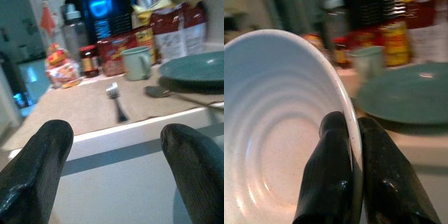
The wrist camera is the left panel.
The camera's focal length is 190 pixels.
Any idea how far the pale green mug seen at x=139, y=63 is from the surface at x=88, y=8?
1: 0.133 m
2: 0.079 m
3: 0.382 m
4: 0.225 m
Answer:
3
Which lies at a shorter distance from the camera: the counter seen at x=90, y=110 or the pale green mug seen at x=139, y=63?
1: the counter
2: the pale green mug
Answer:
1
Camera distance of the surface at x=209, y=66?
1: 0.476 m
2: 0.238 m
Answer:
1
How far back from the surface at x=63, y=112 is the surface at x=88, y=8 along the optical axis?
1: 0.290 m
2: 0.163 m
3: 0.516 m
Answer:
1
